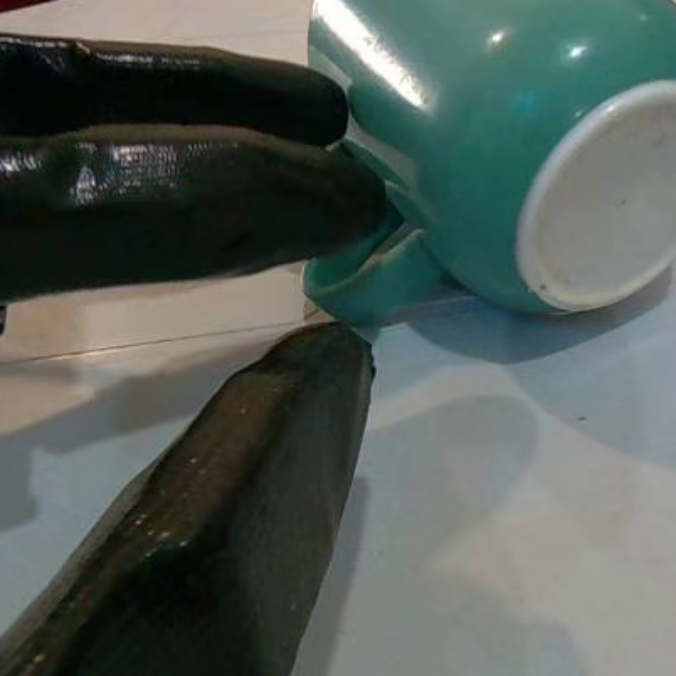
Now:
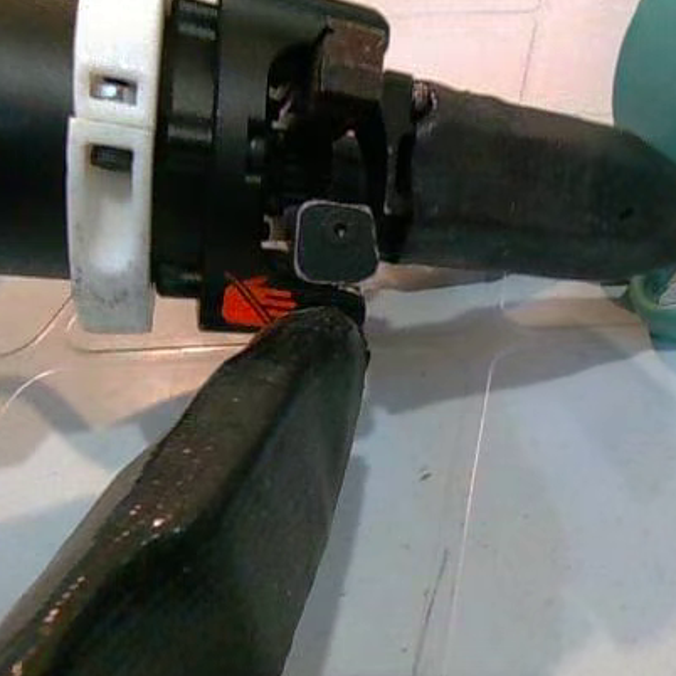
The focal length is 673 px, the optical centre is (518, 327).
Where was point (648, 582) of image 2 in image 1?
[488, 525]
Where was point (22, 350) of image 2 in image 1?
out of view
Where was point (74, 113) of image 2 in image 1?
out of view
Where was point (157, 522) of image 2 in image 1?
on the gripper
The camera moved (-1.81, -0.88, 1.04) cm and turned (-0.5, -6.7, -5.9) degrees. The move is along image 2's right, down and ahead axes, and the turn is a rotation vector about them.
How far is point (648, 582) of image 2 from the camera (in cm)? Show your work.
Match in image 1: (488, 525)
Lens distortion: small
With the camera's turn undone = (488, 525) rotated by (0.5, 6.7, 5.9) degrees = (547, 519)
Disparity in x = 547 - 648 = -101 px
Pixels from centre = 547 - 518 = 29 px
Depth = (focal length * move right - pixels from centre * move ahead) / disparity = (673 * (-1.81) - 29 * 1.04) / (-101) = (-1218.13 - 30.16) / (-101) = -1248.29 / (-101) = 12.4 cm
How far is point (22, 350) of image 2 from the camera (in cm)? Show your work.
Match in image 1: out of view, so can't triangulate
Depth: about 16.6 cm
